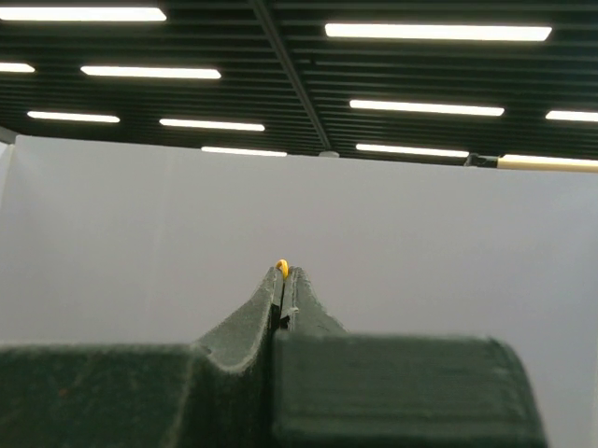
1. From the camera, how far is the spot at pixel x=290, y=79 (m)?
2.422 metres
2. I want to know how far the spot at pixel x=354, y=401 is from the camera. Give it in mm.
30 millimetres
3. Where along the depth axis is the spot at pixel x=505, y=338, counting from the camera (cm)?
63.9 centimetres
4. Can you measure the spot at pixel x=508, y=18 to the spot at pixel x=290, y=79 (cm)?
118.0 centimetres
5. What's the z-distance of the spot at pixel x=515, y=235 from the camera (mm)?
637 millimetres
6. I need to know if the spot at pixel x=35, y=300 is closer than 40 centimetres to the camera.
No
